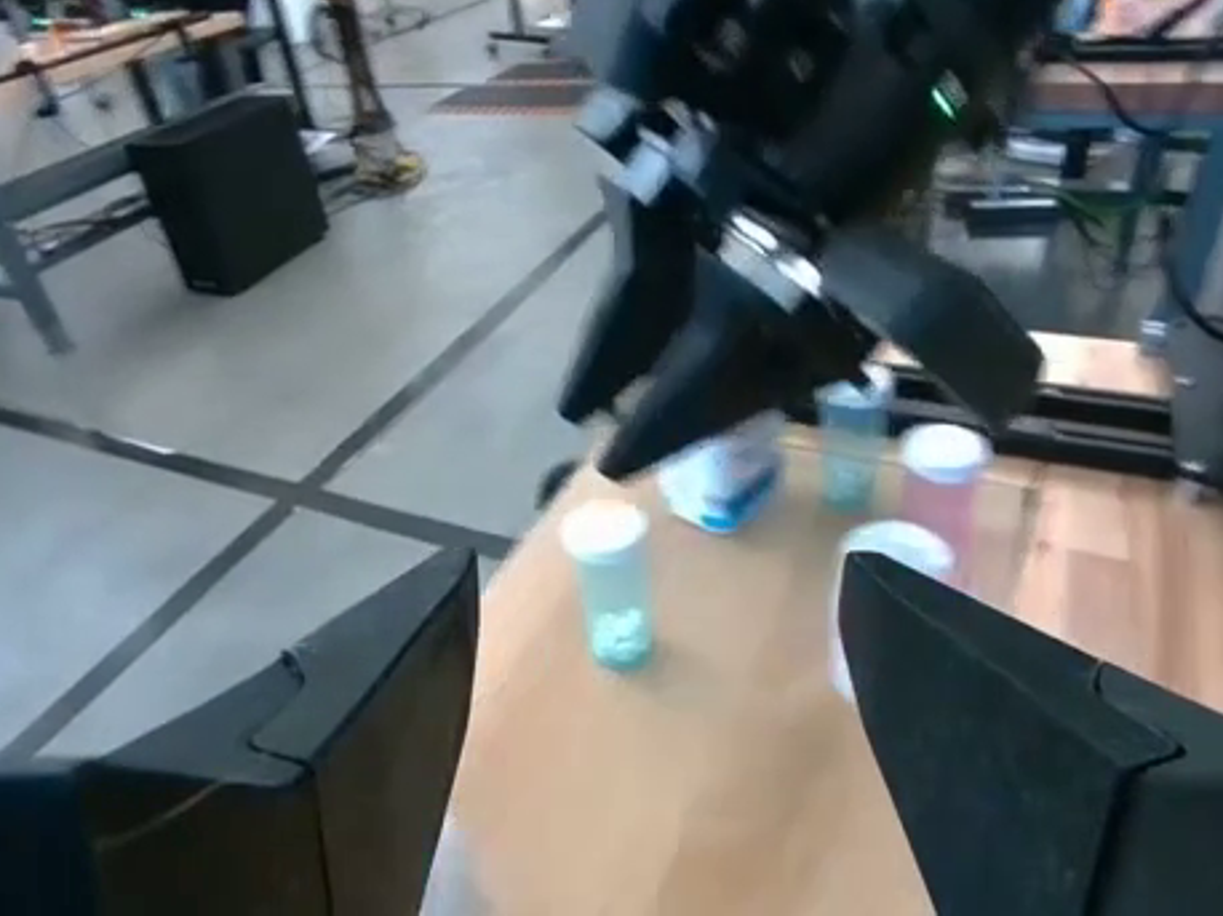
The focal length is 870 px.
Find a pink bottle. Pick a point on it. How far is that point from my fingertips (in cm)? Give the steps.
Where the fingertips would meet: at (678, 593), depth ≈ 11.0 cm
Pink bottle: at (946, 449), depth ≈ 30.6 cm
Ahead = object depth - fingertip depth = 30.6 - 11.0 = 19.6 cm
Right of the fingertips ≈ 11.3 cm
Down from the fingertips ≈ -1.6 cm
Total distance = sqrt(ahead^2 + right^2 + down^2) = sqrt(19.6^2 + 11.3^2 + (-1.6)^2) = 22.7 cm
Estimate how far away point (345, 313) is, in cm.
283.4
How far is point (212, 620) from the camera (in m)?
1.738
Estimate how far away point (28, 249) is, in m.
2.947
